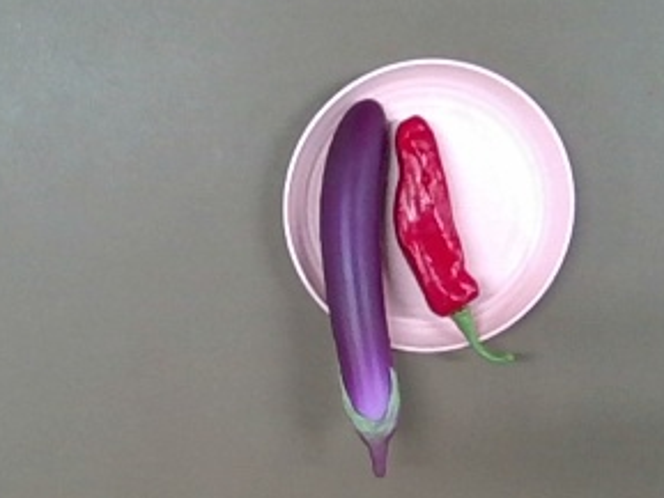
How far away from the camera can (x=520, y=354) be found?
0.65m

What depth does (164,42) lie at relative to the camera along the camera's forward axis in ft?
2.07

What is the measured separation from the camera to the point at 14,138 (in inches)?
24.89

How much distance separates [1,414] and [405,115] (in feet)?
1.20

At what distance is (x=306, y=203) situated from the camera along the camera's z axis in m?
0.62

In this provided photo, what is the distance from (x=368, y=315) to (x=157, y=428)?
7.55 inches

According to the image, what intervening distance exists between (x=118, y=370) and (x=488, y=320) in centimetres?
27.1

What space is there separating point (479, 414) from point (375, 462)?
103mm

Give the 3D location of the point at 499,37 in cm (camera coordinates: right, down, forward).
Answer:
(11.5, -14.5, 63.5)

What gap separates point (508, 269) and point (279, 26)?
0.766ft

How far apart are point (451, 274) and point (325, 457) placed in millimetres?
173

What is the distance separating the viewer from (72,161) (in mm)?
634

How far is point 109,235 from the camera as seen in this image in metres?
0.64

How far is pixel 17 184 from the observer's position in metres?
0.64

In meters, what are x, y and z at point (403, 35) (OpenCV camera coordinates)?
(0.049, -0.146, 0.633)

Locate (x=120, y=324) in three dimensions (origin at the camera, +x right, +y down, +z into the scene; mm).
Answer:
(-154, 56, 645)

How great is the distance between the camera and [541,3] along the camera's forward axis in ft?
2.08

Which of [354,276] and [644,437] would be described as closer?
[354,276]

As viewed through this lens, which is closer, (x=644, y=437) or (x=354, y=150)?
(x=354, y=150)

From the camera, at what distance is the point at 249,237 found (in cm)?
64.2

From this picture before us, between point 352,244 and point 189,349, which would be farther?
point 189,349
